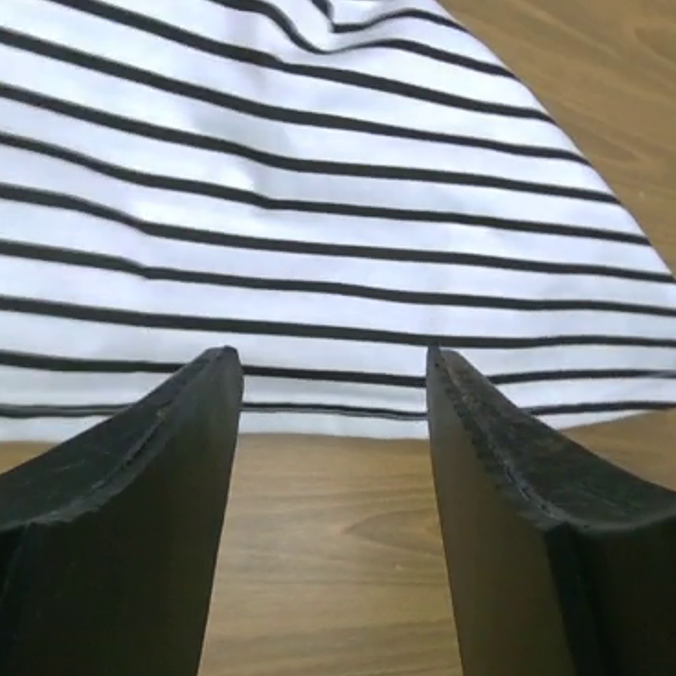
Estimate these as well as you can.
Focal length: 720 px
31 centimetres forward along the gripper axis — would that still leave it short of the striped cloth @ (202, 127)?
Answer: no
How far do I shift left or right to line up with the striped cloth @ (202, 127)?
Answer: 5 centimetres left.
